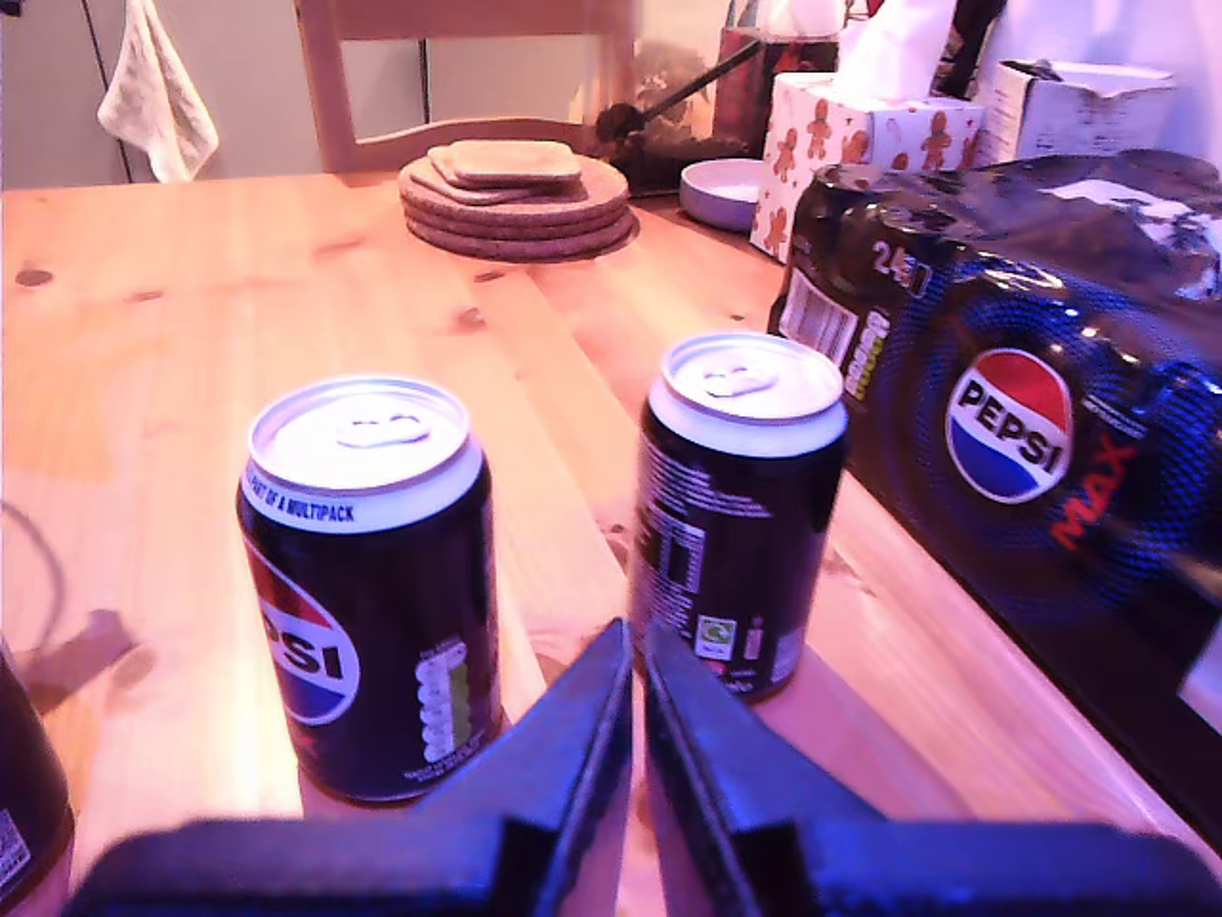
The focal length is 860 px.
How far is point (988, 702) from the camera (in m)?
0.307
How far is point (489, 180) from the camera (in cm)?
64.7
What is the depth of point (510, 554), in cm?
35.9
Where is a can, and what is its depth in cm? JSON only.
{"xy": [367, 482], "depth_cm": 20.3}
